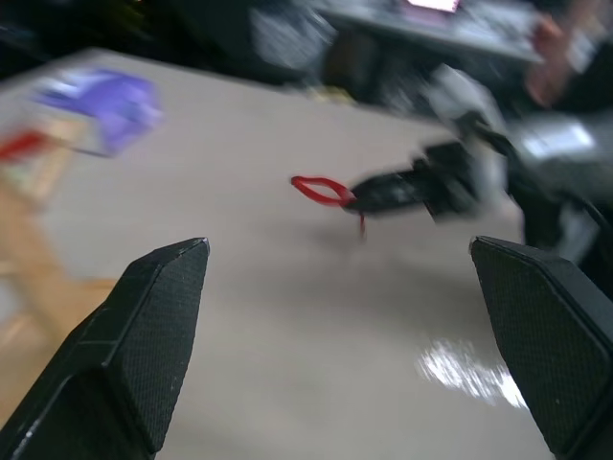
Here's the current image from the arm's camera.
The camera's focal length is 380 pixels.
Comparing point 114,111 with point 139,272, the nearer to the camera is point 139,272.
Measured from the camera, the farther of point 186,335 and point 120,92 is point 120,92.
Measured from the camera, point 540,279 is 0.072 metres away.
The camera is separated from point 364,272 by 0.365 metres.
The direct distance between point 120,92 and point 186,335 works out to 0.488 metres.
